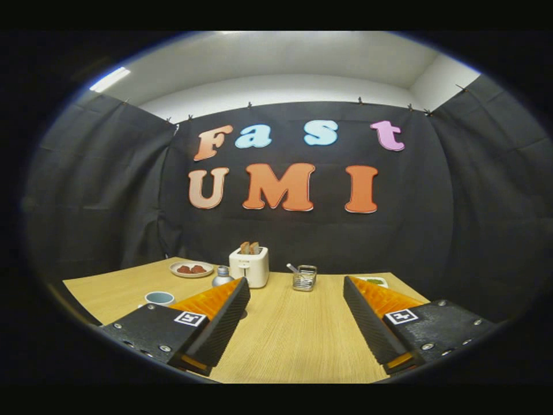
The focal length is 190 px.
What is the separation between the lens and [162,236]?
44.50 inches

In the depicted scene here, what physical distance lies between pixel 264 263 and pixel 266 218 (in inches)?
13.96

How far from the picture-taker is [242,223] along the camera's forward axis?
3.507 feet

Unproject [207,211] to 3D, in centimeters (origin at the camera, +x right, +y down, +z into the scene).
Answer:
(-44.0, 2.8, 113.8)

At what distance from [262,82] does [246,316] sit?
6.418ft

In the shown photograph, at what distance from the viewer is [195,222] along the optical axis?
115.5 cm

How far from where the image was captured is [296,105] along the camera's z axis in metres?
1.072

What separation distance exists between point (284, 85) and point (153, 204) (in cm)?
154.5

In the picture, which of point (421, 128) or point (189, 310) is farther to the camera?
point (421, 128)

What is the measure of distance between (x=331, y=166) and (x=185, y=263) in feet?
3.444

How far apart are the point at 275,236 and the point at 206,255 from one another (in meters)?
0.485

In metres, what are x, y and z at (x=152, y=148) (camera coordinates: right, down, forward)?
(-0.927, -0.509, 1.116)

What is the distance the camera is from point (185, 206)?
1195 mm

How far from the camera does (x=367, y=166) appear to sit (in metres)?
0.929

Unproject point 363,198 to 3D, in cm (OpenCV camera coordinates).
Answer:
(45.6, -5.8, 92.2)

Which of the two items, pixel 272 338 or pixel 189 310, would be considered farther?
pixel 272 338

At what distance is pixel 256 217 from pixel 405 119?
1.216 meters

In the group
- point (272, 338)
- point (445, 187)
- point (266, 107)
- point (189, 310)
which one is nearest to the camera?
point (189, 310)

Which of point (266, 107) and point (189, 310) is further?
point (266, 107)

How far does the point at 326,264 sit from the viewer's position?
3.072ft

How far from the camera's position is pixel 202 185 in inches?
45.87

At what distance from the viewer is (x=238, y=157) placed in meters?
1.116

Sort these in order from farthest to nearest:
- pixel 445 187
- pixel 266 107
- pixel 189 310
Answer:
pixel 266 107 → pixel 445 187 → pixel 189 310
